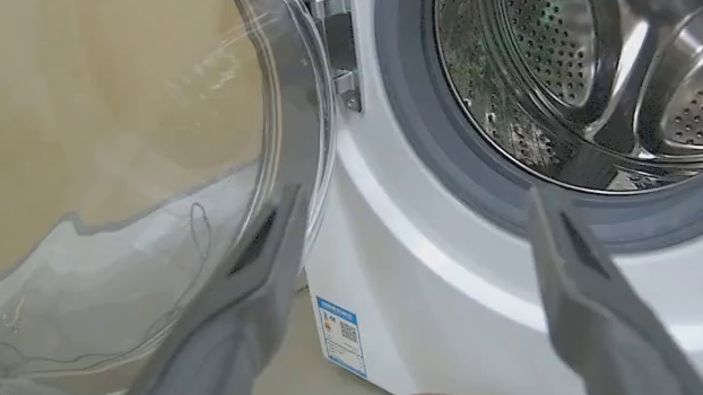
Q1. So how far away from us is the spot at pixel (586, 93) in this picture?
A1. 76.2 cm.

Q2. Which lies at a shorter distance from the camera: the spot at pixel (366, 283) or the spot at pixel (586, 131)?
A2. The spot at pixel (366, 283), by the look of it.

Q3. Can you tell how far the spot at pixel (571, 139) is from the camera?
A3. Its depth is about 78.5 cm.

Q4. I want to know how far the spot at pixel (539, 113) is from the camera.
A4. Maybe 79.3 cm.

